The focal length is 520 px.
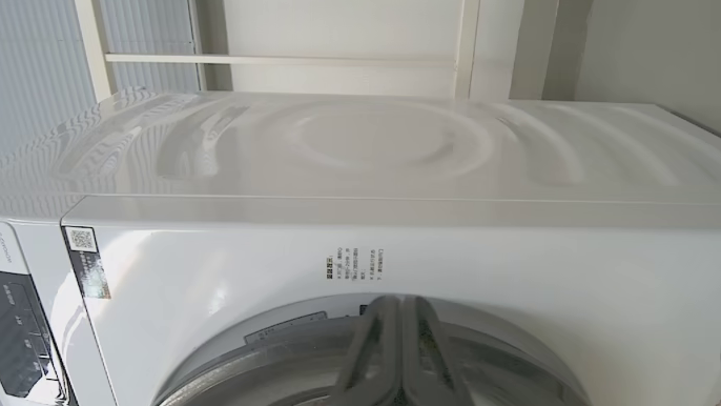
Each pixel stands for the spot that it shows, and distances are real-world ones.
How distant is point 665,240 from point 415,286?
0.20 meters

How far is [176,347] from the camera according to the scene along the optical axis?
0.44 metres

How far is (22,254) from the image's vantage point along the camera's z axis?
415mm

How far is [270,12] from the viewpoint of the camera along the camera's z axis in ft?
3.66

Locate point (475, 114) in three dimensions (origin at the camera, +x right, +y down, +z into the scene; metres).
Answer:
(0.145, -0.110, 0.639)

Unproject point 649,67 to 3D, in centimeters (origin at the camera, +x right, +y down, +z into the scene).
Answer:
(44.2, -20.6, 76.6)

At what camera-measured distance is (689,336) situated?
1.376ft

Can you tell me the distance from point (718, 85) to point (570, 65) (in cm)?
38.6

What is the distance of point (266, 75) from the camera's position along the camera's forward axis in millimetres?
1173

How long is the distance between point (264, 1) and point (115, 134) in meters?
0.65

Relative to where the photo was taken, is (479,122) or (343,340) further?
(479,122)

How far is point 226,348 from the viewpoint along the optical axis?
41.0 cm

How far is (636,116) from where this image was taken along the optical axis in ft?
2.12

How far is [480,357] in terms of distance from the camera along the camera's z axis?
14.59 inches

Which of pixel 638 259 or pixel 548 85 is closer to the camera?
pixel 638 259

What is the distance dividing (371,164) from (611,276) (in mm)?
230

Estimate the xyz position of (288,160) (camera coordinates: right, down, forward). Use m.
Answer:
(-0.067, -0.040, 0.496)

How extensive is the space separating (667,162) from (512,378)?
282 mm

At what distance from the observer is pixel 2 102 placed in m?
1.21

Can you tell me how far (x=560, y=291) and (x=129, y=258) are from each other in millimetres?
342

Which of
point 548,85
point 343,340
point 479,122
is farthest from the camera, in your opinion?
point 548,85

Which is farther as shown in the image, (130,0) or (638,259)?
(130,0)

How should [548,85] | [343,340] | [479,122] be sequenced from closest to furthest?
[343,340] < [479,122] < [548,85]
